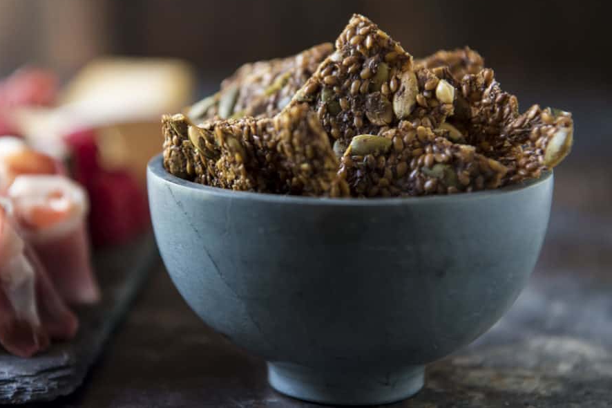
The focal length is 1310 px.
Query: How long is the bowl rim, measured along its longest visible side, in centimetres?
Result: 10.3 cm.
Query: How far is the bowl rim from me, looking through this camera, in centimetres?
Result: 32.7 cm.
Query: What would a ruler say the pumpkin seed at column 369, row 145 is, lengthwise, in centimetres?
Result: 1.2 cm.
